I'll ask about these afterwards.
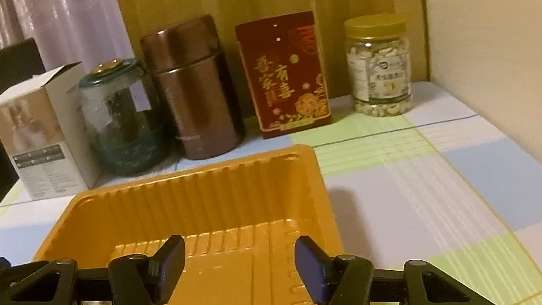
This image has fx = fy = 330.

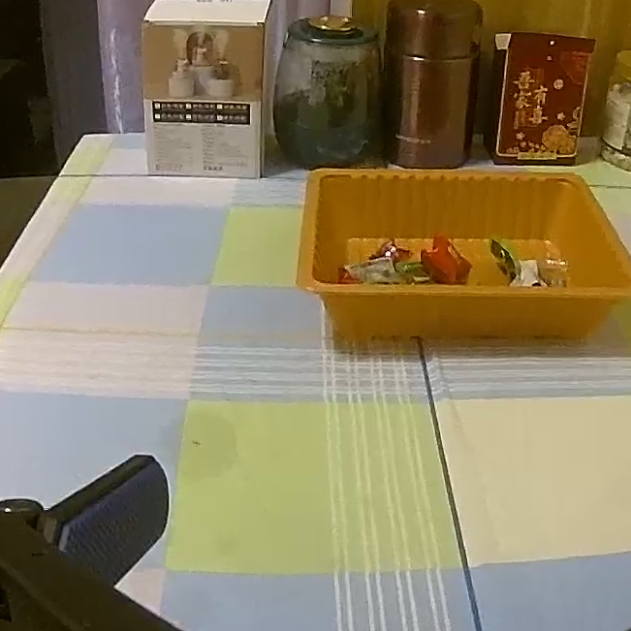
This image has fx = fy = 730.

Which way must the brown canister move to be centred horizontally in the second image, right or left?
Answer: left
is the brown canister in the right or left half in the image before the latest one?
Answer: left
